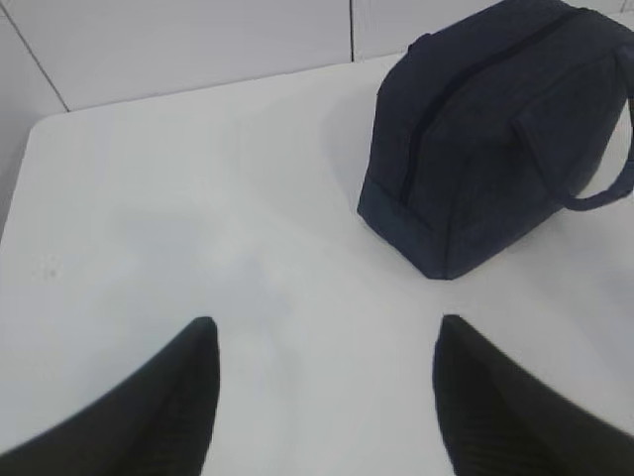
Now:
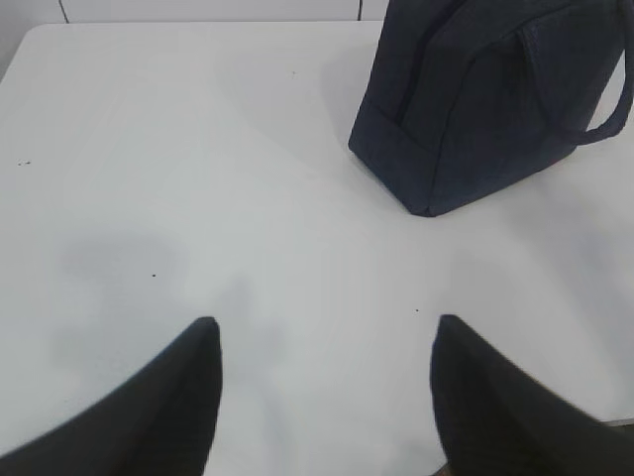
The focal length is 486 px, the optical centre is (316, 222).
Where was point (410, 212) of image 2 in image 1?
[425, 276]
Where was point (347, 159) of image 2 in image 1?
[357, 223]
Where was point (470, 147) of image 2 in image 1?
[478, 222]
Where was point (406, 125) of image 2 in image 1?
[411, 206]
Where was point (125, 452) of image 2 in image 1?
on the gripper
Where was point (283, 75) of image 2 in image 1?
[284, 137]
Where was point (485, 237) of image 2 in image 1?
[507, 298]
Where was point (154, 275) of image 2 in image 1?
hidden
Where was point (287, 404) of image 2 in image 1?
out of view
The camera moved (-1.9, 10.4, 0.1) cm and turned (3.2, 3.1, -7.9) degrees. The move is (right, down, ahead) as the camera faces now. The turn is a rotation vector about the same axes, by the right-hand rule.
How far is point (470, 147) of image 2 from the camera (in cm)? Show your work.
Same point in image 1: (478, 222)
Lens distortion: small
Corrected for the turn = (478, 222) rotated by (-3.2, -3.1, 7.9) degrees = (446, 269)
Parallax in y = 269 - 147 = 122 px
Pixels from centre = 269 - 222 = 47 px
Depth = (focal length × move down - pixels from centre × move ahead) / parallax = (486 × 10.4 - 47 × 0.1) / 122 = (5054.4 - 4.7) / 122 = 5049.7 / 122 = 41.4 cm
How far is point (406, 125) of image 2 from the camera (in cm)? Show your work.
Same point in image 1: (411, 206)
Lens distortion: small
Corrected for the turn = (411, 206) rotated by (-3.2, -3.1, 7.9) degrees = (383, 244)
Parallax in y = 244 - 125 = 119 px
Pixels from centre = 244 - 222 = 22 px
Depth = (focal length × move down - pixels from centre × move ahead) / parallax = (486 × 10.4 - 22 × 0.1) / 119 = (5054.4 - 2.2) / 119 = 5052.2 / 119 = 42.5 cm
